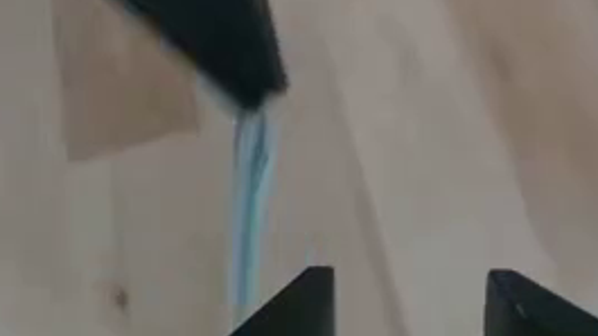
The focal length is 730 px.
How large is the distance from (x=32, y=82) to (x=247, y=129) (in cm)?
8.1

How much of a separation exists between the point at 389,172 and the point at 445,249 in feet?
0.097

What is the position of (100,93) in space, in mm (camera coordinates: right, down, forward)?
(-67, -25, 254)

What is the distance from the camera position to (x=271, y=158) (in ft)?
0.757

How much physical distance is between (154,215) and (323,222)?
0.173 feet

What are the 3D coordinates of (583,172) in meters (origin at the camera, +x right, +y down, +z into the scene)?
(0.083, 0.001, 0.210)

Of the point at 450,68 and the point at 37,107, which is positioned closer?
the point at 450,68

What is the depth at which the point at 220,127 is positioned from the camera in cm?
23.9

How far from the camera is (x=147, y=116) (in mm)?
246

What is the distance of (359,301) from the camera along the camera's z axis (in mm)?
205

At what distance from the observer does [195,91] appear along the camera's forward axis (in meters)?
0.247

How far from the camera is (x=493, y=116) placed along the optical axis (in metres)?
0.223

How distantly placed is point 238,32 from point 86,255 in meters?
0.128

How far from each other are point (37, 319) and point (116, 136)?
0.062m

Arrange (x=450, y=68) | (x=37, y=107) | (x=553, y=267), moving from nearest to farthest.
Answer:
(x=553, y=267)
(x=450, y=68)
(x=37, y=107)

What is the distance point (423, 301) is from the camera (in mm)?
202

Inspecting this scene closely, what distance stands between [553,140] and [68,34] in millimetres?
171

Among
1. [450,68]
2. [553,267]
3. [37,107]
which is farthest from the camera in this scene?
[37,107]

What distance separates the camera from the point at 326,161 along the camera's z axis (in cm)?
22.7

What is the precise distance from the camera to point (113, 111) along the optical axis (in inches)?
9.82

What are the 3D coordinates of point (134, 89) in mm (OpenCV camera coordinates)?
(-55, -27, 252)

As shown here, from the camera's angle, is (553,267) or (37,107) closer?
(553,267)
